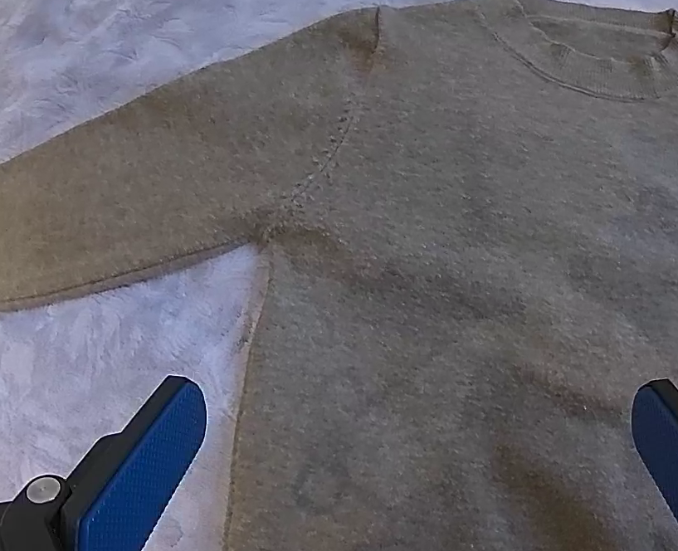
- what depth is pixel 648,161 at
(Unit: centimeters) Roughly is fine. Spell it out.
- twenty-seven centimetres
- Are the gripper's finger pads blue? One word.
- Yes
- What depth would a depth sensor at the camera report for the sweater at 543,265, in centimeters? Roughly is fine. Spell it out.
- twenty-seven centimetres
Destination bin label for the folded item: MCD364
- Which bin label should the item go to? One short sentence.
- It should go to the bin labelled MCD364.
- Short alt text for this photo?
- Knit sweater laid flat on a fluffy surface
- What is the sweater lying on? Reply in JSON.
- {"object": "sweater", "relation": "on", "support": "pale fluffy fabric"}
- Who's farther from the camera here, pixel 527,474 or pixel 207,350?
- pixel 207,350
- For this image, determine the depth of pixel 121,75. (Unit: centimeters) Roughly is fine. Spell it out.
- thirty-six centimetres
